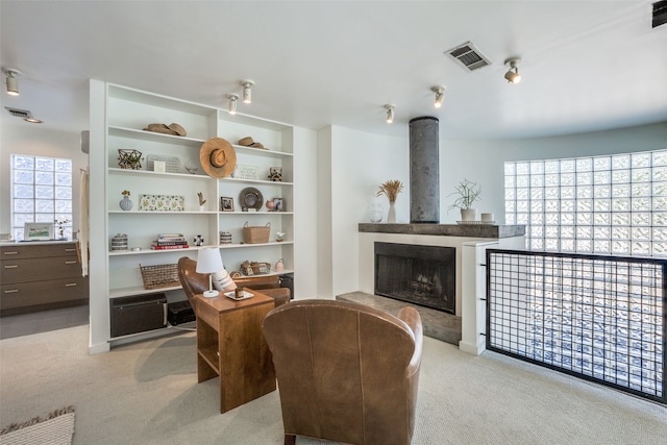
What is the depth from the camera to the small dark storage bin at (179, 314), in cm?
318.8
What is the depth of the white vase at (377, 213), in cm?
472.3
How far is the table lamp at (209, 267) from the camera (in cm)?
211.1
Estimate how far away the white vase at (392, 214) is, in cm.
453.5
